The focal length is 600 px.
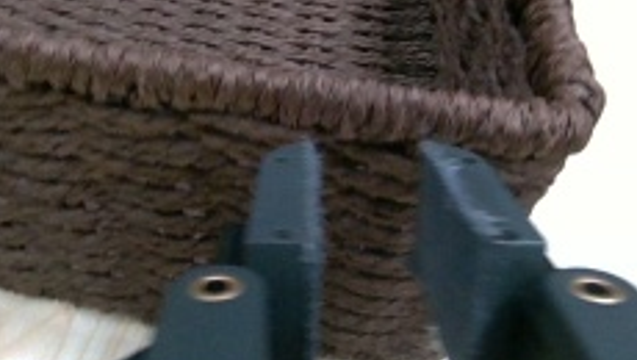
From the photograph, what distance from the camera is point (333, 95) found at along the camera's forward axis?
10.6 centimetres

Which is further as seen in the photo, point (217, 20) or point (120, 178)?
point (217, 20)

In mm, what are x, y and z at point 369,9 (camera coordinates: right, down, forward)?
(26, -88, 306)

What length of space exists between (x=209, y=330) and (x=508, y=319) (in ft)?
0.13

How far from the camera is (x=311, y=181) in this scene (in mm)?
90

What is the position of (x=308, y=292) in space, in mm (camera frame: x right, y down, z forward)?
(-1, 14, 76)

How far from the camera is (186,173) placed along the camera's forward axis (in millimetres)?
142

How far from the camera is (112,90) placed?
0.13m

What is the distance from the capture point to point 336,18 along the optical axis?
0.990 ft

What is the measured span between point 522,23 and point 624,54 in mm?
183

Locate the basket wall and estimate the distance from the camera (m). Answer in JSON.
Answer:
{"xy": [73, 137], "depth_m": 0.141}

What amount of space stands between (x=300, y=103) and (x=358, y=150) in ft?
0.05

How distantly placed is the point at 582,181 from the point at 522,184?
156mm

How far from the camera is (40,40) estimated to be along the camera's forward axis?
126 millimetres

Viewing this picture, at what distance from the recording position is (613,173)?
26.0 cm

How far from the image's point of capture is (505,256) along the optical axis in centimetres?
7.5

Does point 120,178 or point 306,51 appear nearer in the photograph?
point 120,178

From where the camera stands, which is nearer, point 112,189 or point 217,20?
point 112,189
